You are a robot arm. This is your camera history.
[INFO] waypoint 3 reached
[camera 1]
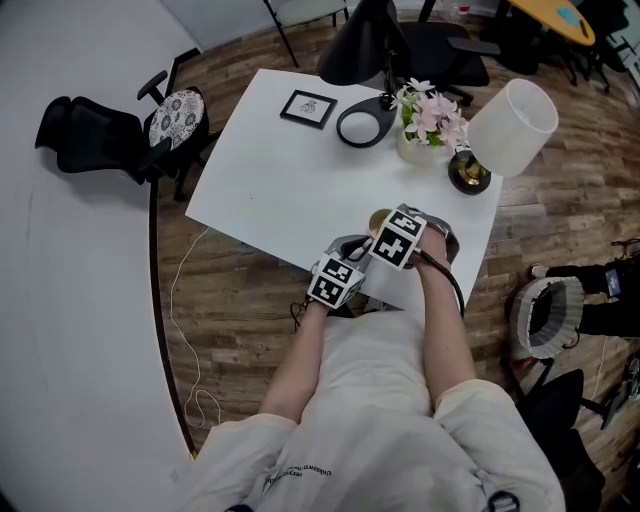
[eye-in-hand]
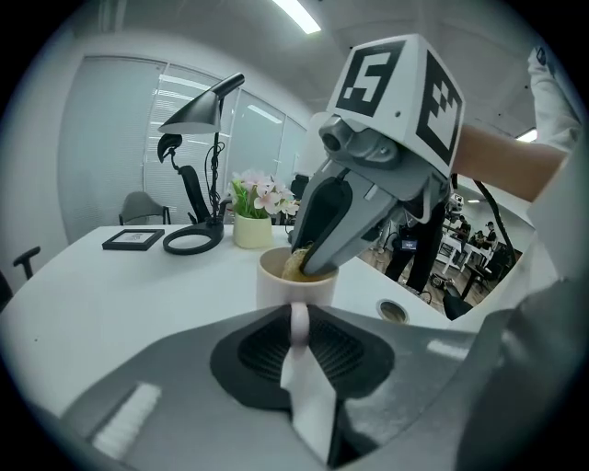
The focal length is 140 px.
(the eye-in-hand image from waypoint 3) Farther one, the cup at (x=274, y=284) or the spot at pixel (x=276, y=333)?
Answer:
The cup at (x=274, y=284) is more distant.
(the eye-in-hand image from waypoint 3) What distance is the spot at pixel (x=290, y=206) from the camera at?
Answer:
About 0.404 metres.
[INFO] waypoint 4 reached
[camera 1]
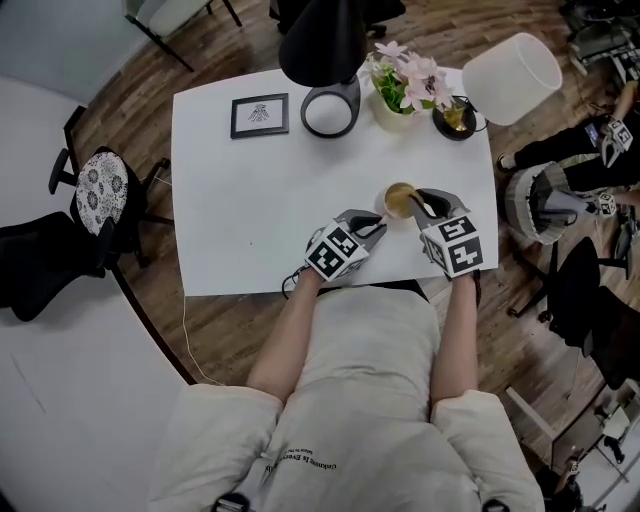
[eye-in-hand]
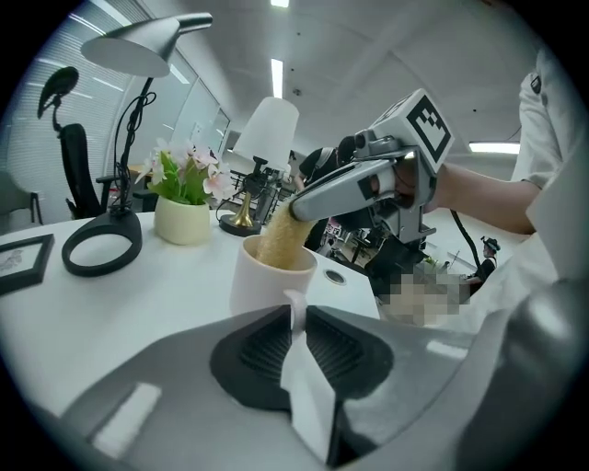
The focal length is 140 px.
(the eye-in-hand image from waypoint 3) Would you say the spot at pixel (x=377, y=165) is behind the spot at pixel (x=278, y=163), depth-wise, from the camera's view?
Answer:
No.
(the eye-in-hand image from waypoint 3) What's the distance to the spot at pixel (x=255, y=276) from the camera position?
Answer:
It's 0.249 metres away.
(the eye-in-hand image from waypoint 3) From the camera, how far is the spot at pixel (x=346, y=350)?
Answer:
Maybe 0.060 metres.
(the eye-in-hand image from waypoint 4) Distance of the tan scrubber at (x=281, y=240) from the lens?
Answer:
It's about 0.141 metres away.
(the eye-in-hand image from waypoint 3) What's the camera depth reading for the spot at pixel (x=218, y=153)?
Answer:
I'd say 0.342 metres.
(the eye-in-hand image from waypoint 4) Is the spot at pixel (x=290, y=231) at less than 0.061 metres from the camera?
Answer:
No.
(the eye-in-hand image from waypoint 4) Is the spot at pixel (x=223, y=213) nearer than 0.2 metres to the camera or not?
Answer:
No.
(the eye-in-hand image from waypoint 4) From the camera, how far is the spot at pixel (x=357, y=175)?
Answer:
0.107 metres, roughly.
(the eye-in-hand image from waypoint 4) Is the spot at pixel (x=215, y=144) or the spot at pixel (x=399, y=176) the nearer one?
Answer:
The closer one is the spot at pixel (x=399, y=176).
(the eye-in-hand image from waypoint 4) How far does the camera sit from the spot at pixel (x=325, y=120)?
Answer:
I'd say 2.998 metres.
